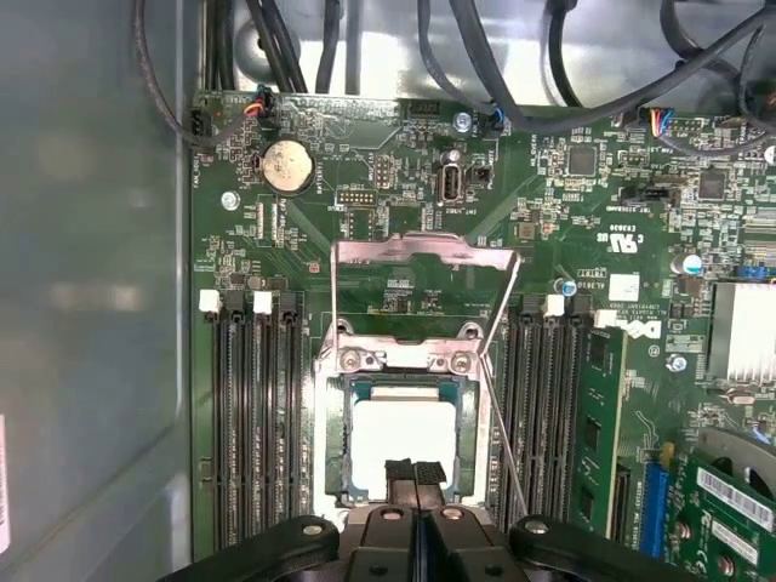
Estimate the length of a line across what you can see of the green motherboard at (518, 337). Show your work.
True size ≈ 23.3 cm
Endpoints: (191, 324), (741, 346)
Size in pixels = √((741 − 191)² + (346 − 324)²) = 550 px
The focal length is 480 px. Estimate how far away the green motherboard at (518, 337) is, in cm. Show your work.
Depth = focal length × true size ÷ size in pixels = 480 × 23.3 ÷ 550 = 20.3 cm
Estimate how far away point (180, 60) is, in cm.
18.8
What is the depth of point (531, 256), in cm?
20.6
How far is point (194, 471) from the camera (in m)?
0.209
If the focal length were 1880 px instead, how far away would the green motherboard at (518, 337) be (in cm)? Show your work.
Depth = focal length × true size ÷ size in pixels = 1880 × 23.3 ÷ 550 = 79.6 cm
